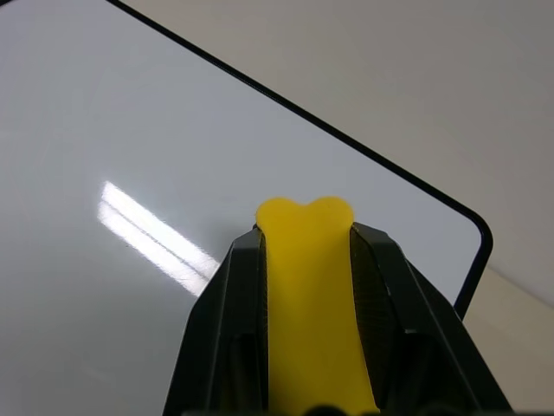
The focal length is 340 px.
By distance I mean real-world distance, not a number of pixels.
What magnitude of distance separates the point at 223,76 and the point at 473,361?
5.55 inches

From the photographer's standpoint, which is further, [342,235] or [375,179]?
[375,179]

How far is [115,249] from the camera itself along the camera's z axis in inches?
4.68

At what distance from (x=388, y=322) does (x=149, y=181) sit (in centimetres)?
9.9

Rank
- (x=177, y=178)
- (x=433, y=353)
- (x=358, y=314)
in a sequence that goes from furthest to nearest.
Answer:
(x=177, y=178), (x=358, y=314), (x=433, y=353)

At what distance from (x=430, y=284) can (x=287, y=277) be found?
0.035 meters

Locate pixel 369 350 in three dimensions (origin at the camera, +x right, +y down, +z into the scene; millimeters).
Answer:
(23, 33, 79)

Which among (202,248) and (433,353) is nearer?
(433,353)

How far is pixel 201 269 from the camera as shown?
0.387ft

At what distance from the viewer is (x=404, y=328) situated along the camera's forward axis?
63 mm

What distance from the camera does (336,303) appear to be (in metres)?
0.093

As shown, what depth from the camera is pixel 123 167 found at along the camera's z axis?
132mm

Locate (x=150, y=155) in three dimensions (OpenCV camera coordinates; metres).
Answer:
(-0.048, -0.021, 0.134)

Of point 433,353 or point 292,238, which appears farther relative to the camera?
point 292,238

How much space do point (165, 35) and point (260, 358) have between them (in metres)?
0.155

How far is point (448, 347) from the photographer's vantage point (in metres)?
0.061

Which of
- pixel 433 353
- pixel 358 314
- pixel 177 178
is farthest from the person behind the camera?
pixel 177 178

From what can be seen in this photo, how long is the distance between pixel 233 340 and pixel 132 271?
0.068 m

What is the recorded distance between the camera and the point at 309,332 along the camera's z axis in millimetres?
91

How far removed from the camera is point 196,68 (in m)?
0.154

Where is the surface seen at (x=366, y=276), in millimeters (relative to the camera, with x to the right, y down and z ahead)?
(23, 17, 83)

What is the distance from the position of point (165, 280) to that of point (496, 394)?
9.5 cm

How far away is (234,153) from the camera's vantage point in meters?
0.137
